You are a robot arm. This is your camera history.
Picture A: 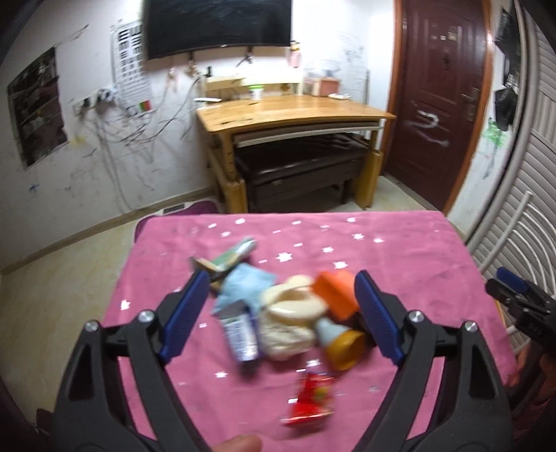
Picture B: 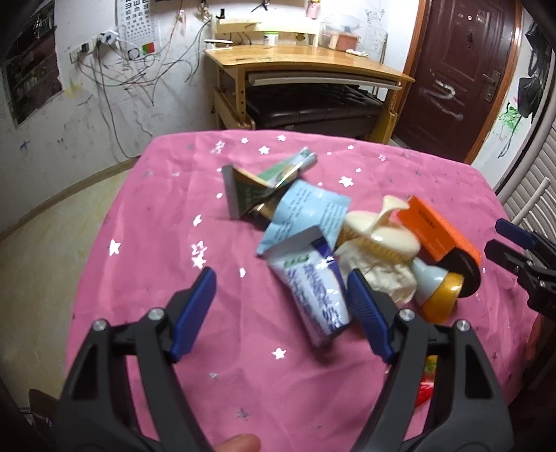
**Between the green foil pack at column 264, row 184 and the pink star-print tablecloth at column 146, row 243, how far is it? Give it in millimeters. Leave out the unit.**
111

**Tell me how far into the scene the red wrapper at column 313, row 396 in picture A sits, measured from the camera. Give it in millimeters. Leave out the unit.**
137

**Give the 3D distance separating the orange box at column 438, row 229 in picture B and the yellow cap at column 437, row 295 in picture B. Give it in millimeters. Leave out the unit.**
52

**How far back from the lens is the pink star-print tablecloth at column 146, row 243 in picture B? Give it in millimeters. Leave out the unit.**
152

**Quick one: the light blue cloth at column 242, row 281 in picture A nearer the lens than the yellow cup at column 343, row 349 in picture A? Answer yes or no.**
no

